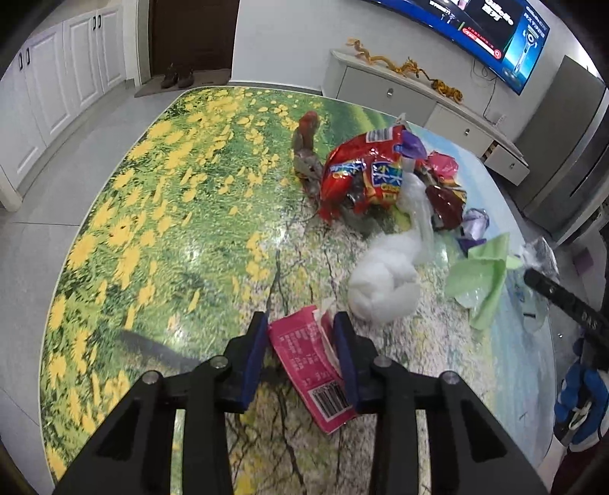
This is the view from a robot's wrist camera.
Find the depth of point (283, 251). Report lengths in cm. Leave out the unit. 16.2
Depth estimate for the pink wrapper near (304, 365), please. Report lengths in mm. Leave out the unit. 103
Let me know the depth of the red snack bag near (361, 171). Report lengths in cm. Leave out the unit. 15.7
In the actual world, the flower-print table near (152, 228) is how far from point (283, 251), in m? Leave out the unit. 0.103
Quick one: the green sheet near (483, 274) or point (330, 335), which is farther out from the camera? green sheet near (483, 274)
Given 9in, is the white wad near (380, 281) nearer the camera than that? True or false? True
